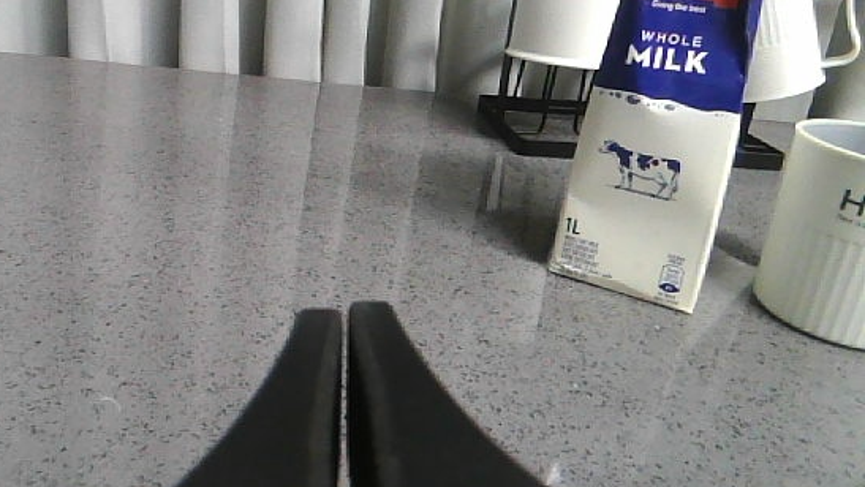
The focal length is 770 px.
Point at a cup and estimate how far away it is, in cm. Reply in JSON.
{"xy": [810, 275], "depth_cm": 38.8}
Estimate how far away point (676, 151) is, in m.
0.38
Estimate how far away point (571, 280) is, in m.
0.42
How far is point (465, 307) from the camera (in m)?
0.38
